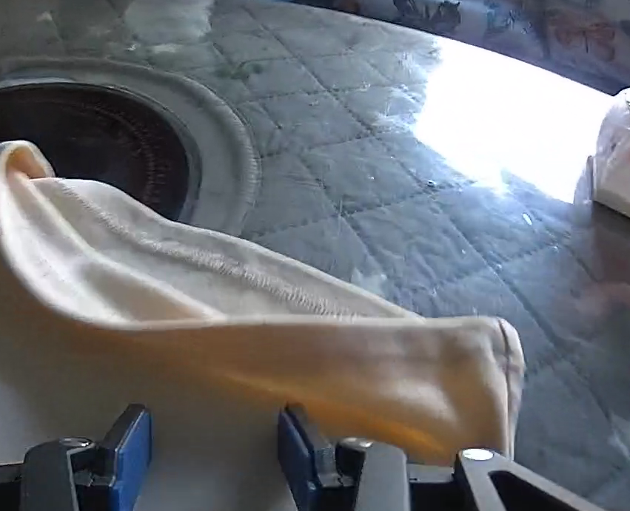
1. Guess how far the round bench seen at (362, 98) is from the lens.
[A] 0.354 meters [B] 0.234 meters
A
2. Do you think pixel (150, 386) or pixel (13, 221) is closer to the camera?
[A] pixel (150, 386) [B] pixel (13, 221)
A
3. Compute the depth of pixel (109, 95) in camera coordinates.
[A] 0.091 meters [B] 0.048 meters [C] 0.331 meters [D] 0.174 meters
C
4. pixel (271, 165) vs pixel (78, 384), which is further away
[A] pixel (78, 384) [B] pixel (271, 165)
B
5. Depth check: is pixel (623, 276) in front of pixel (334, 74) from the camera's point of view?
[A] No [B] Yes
B
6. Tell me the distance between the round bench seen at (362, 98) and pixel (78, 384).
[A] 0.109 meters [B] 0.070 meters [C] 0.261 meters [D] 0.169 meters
C
